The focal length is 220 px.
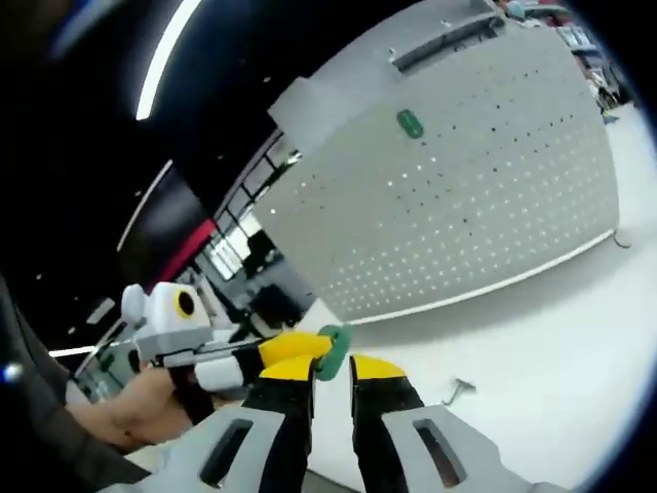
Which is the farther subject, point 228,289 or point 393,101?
point 228,289

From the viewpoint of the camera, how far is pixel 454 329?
317 millimetres

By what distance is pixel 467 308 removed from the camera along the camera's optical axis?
0.33 meters

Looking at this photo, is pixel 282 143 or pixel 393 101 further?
pixel 282 143

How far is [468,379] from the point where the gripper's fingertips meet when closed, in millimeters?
235

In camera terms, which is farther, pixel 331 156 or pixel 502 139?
pixel 331 156

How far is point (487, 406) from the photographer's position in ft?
0.55

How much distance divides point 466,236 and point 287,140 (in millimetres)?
3827

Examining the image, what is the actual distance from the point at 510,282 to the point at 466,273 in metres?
0.10

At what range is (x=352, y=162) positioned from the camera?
31.2 centimetres

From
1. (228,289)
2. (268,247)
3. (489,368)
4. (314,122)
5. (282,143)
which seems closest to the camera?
(489,368)

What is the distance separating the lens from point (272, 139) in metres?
3.48

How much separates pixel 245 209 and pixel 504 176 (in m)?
5.01

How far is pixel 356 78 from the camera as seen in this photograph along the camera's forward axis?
204.6 cm

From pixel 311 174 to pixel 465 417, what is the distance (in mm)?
435

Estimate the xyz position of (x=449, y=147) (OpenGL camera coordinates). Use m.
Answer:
(0.158, 0.145, -0.239)

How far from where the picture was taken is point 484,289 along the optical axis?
0.33 meters

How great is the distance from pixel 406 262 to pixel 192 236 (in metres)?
0.68

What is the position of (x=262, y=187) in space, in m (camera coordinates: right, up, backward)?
(-1.441, 1.366, -4.157)

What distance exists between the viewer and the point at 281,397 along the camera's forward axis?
62mm

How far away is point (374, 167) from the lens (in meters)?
0.30

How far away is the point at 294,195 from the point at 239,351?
317 mm

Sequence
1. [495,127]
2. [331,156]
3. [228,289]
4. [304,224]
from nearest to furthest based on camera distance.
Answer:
[495,127], [331,156], [304,224], [228,289]

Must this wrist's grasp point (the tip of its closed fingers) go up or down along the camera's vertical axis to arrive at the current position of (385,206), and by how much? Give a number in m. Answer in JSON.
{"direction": "up", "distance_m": 0.130}

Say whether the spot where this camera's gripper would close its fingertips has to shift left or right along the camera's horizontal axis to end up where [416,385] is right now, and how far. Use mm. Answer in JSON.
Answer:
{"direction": "right", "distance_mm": 118}

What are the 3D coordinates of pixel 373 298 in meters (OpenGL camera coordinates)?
(0.087, -0.095, -0.456)

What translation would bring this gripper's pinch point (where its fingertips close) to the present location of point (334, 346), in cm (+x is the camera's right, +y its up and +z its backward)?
(-1.0, -0.8, -1.2)
